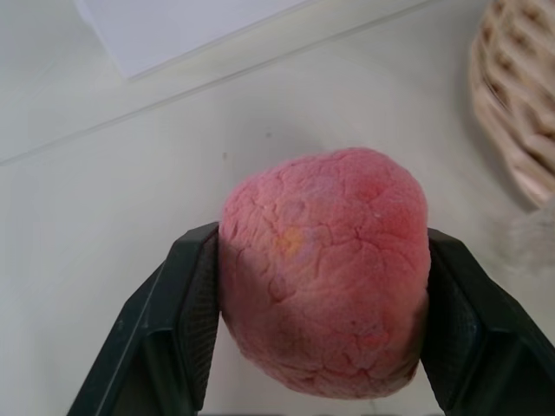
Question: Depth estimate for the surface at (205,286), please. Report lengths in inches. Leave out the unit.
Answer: 3.0

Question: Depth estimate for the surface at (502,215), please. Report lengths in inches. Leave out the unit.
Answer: 5.3

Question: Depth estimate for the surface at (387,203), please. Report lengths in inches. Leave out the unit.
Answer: 2.9

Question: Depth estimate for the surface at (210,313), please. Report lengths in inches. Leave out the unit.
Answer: 3.1

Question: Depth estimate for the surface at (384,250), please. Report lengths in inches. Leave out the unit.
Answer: 2.7

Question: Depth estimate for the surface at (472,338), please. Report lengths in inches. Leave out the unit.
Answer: 2.4

